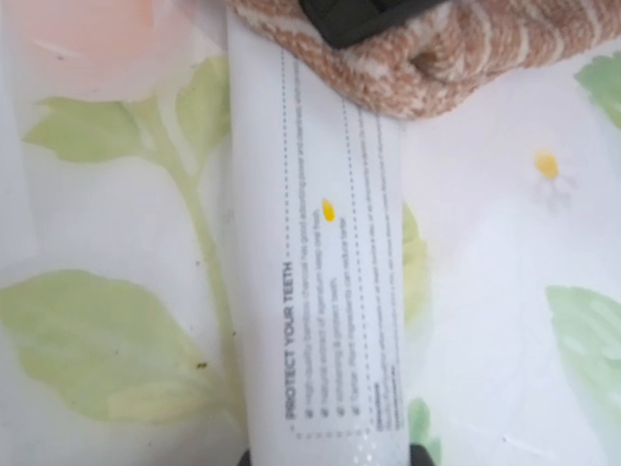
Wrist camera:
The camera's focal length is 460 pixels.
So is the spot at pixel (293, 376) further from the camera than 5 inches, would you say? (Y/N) N
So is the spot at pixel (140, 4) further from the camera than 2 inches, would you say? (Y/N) Y
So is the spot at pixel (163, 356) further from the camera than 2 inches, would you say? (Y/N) Y
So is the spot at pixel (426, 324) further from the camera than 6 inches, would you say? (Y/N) N
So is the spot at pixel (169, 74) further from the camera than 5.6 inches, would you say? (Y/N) N
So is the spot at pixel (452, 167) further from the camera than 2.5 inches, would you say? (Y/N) Y
